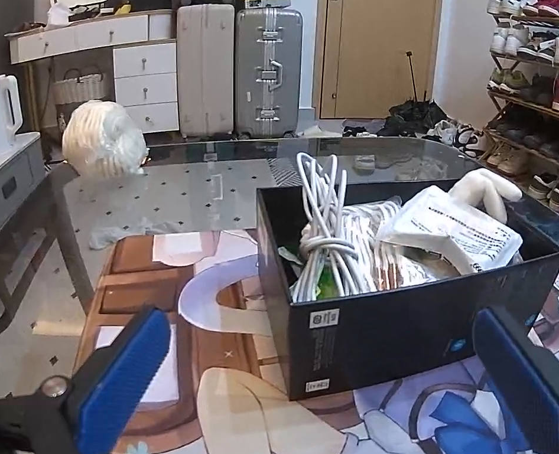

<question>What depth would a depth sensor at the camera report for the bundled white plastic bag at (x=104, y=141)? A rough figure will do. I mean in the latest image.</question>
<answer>409 millimetres.</answer>
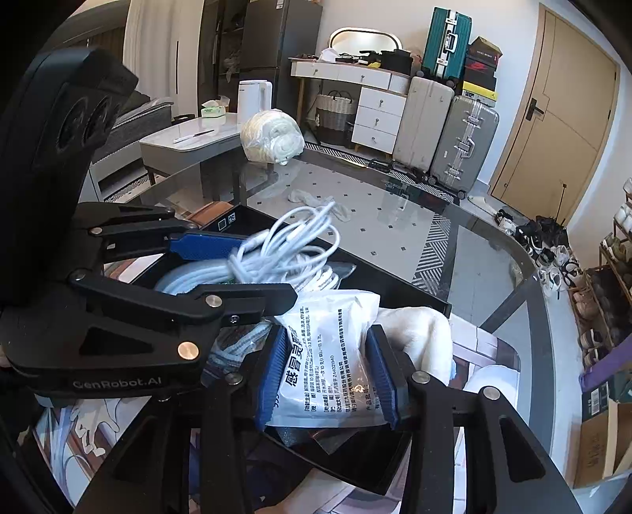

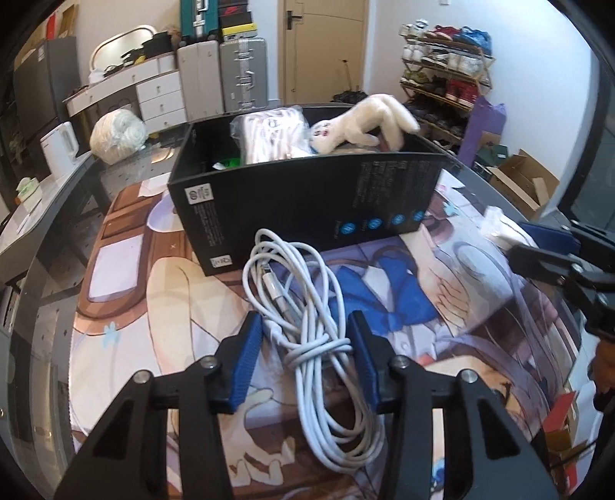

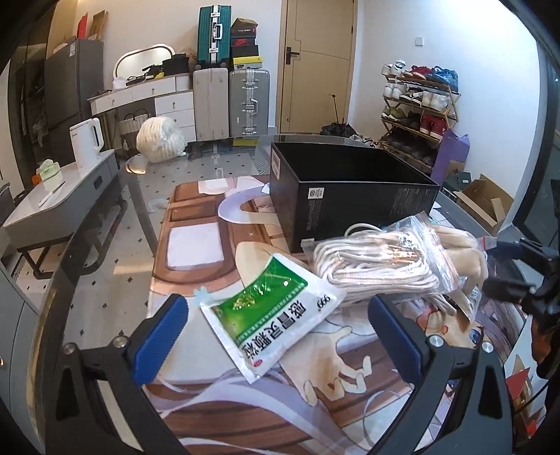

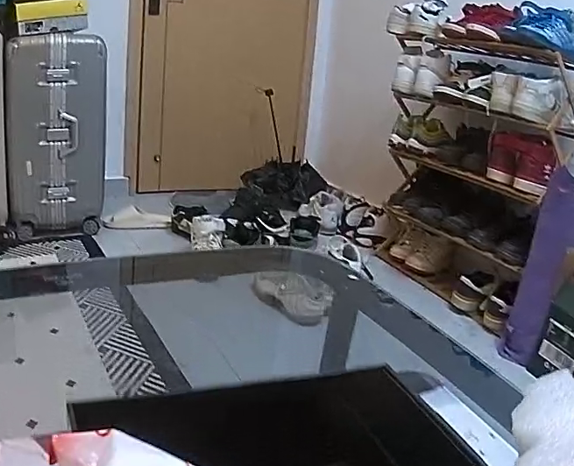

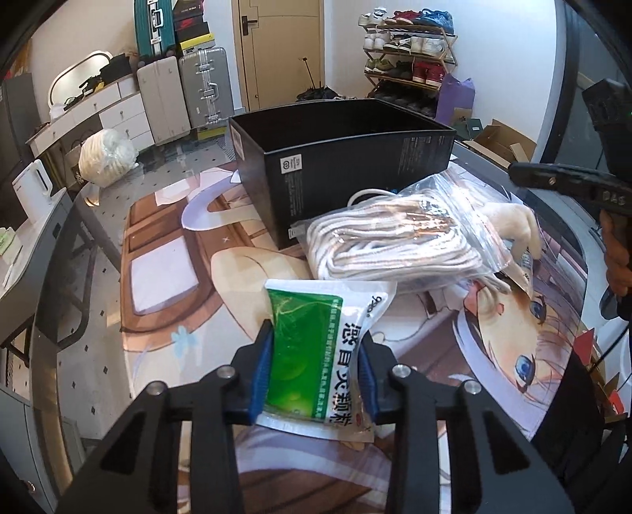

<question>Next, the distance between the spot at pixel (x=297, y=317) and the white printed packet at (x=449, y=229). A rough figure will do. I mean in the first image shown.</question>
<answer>125 millimetres.</answer>
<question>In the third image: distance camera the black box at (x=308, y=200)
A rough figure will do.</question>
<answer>134 millimetres.</answer>
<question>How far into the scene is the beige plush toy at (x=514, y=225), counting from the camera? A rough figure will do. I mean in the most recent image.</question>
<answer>130 millimetres.</answer>
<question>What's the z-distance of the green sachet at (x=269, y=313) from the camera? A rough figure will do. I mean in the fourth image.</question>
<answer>135 millimetres.</answer>
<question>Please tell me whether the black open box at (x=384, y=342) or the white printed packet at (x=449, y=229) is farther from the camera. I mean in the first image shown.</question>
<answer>The white printed packet.</answer>
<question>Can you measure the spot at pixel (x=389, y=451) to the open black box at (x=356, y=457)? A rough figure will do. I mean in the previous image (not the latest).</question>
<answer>32 millimetres.</answer>
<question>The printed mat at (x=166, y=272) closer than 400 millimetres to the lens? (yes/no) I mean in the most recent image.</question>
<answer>Yes.</answer>
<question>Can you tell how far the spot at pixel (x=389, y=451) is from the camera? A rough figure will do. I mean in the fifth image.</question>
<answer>277 millimetres.</answer>
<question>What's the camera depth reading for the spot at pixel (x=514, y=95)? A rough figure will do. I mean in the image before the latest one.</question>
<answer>1466 millimetres.</answer>
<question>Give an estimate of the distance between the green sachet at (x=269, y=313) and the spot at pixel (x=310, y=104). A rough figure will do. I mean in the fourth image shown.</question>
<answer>2611 millimetres.</answer>
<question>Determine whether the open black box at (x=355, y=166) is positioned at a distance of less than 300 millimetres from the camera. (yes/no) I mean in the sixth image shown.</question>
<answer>Yes.</answer>
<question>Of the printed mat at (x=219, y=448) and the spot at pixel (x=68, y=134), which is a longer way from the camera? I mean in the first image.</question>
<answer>The spot at pixel (x=68, y=134).</answer>
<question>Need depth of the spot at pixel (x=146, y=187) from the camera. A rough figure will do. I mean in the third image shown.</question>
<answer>235 millimetres.</answer>
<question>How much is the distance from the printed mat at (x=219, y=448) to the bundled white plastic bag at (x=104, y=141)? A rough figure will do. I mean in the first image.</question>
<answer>380 millimetres.</answer>
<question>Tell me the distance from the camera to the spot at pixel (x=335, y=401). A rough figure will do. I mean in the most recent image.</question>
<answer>94 millimetres.</answer>
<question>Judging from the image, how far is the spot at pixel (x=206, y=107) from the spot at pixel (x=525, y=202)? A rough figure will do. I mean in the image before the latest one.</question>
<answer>1561 millimetres.</answer>
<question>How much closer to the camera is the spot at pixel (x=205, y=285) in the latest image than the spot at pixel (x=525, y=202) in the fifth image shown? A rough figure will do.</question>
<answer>1333 millimetres.</answer>
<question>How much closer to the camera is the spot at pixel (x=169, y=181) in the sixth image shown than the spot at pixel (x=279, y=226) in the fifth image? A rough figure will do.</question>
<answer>835 millimetres.</answer>
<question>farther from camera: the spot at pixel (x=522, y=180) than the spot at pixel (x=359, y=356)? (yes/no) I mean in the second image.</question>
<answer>Yes.</answer>
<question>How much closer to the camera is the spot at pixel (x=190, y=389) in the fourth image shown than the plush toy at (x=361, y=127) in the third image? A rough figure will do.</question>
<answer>61 millimetres.</answer>
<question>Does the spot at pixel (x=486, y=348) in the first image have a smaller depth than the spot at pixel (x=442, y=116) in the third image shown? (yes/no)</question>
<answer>Yes.</answer>
